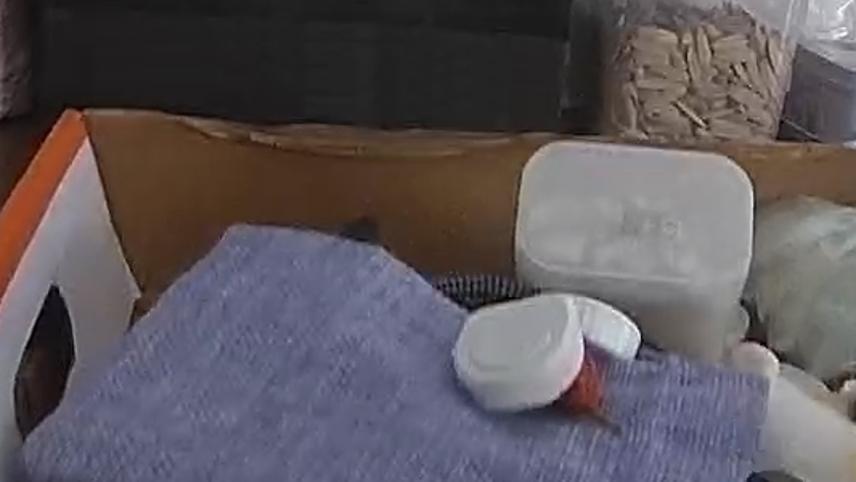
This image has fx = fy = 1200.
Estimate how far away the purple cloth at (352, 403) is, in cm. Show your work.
Physical size: about 14.6 cm
Edge pixels: (81, 367), (758, 458)
Apparent size = sqrt((758 - 81)^2 + (458 - 367)^2) = 683 px
Depth = focal length * physical size / apparent size = 1200 * 14.6 / 683 = 25.7 cm
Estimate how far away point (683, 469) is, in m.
0.23
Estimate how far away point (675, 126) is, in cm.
59.1
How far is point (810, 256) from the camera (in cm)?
36.3
